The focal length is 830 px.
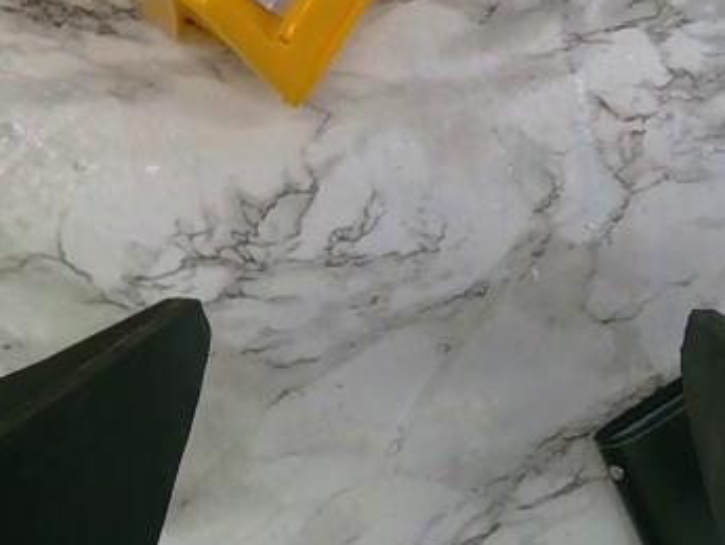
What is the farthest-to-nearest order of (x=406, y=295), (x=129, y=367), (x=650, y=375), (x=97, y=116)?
(x=650, y=375) > (x=406, y=295) > (x=97, y=116) > (x=129, y=367)

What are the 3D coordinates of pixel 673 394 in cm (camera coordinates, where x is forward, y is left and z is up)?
(35.0, -13.6, -5.4)

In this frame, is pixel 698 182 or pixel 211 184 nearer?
pixel 211 184

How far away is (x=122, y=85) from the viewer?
12.31 inches

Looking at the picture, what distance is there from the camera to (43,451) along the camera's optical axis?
0.101m

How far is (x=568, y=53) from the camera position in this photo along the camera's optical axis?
346 millimetres

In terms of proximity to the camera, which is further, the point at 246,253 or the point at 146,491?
the point at 246,253

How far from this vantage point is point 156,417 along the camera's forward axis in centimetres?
13.3

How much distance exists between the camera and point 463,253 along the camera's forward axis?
34.1cm

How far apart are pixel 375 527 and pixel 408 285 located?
0.322ft

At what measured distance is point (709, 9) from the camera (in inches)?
14.11

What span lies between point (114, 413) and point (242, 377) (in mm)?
209

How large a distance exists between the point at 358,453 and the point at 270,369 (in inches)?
1.94

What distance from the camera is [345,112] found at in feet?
1.079

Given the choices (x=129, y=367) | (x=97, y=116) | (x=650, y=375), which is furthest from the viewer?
(x=650, y=375)

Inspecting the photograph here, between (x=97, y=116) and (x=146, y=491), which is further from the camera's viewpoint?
(x=97, y=116)

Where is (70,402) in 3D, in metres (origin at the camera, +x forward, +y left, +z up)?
(0.106, 0.035, -0.016)

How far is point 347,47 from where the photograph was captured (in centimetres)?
32.8

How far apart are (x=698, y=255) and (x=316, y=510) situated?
201 mm

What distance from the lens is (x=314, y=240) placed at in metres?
0.329

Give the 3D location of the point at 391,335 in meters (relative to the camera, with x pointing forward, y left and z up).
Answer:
(0.337, -0.013, -0.025)

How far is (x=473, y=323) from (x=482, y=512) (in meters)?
0.080

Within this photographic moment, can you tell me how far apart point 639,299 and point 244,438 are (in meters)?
0.178
